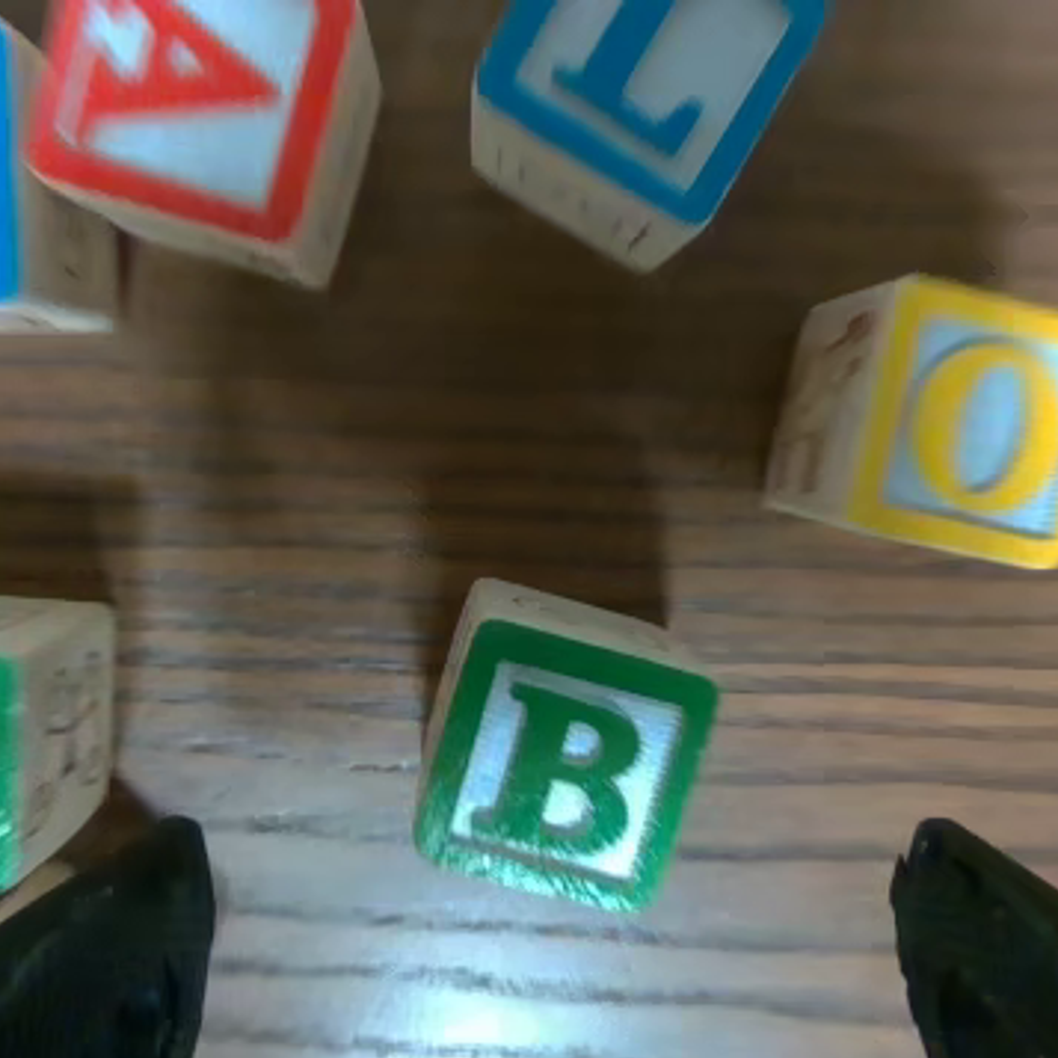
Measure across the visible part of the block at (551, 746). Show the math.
True size ≈ 3.1 cm
Edges: (434, 712), (690, 788)
Size in the image = √((690 - 434)² + (788 - 712)²) = 267 px
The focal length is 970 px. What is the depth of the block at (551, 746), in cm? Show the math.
Distance from the camera = focal length × true size / size in the image = 970 × 3.1 / 267 = 11.3 cm
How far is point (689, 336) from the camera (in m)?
0.138
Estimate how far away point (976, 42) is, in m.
0.137
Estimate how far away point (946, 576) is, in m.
0.146
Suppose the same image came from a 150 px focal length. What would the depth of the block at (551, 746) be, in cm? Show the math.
Distance from the camera = focal length × true size / size in the image = 150 × 3.1 / 267 = 1.7 cm
